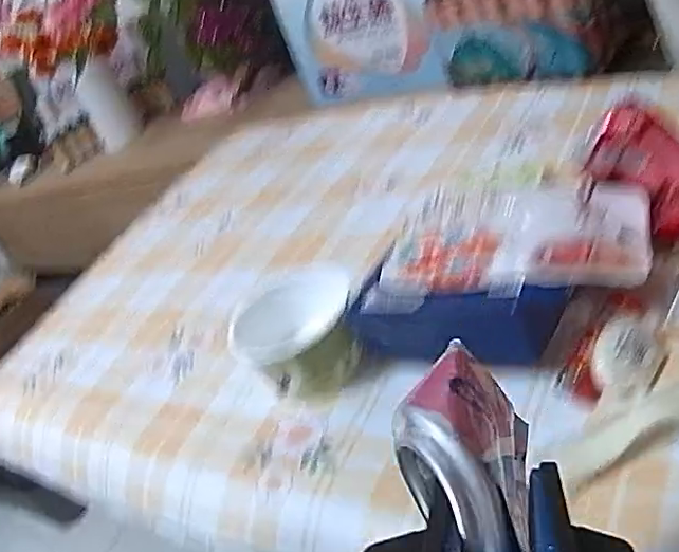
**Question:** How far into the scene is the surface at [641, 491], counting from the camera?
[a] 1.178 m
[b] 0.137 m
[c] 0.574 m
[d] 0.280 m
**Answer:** d

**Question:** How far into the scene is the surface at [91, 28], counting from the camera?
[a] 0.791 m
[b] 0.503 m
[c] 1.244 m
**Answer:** c

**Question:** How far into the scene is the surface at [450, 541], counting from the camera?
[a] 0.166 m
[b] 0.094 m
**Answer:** b

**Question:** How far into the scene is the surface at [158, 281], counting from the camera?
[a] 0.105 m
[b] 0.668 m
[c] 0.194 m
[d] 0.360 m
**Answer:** b

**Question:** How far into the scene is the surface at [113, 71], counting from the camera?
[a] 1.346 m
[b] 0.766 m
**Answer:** a

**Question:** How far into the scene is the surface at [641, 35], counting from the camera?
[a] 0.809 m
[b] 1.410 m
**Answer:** a

